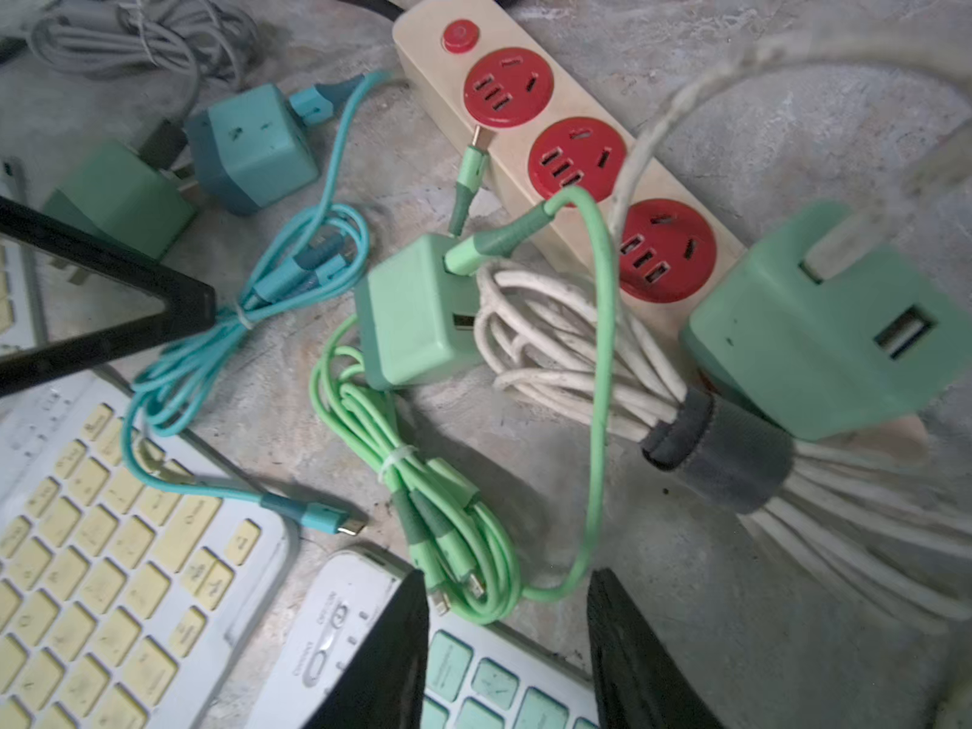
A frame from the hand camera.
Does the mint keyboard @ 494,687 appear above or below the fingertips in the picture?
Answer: The mint keyboard @ 494,687 appears below the fingertips in the picture.
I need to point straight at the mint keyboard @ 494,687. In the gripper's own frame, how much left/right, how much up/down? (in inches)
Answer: To center the mint keyboard @ 494,687 on the tool axis, the gripper moves 0.1in left and 2.4in down.
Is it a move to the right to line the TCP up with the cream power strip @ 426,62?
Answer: No.
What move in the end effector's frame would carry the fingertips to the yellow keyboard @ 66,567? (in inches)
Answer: Measured from the fingertips in gripper coordinates, the yellow keyboard @ 66,567 lies 6.7in left, 2.0in down and 1.8in forward.
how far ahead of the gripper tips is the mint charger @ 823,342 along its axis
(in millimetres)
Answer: Looks like 11mm.
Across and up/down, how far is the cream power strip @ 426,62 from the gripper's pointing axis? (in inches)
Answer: It's 1.4in left and 4.6in up in the gripper's frame.
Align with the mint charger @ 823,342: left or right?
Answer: Going by the photo, right.
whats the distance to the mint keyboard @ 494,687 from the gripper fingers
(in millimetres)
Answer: approx 63mm
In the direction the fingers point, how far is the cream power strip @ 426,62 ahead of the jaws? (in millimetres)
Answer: About 149mm.
